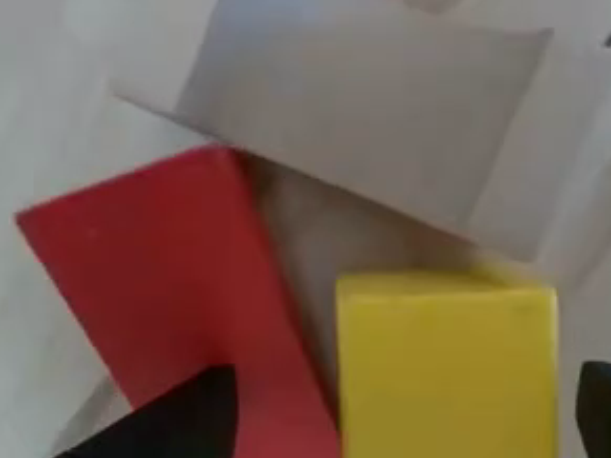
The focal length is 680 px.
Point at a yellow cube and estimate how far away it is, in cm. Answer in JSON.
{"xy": [446, 335], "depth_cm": 8.9}
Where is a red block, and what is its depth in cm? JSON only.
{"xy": [152, 246], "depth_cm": 9.5}
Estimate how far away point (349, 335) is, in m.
0.090
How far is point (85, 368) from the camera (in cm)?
12.0
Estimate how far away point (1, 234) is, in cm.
11.6
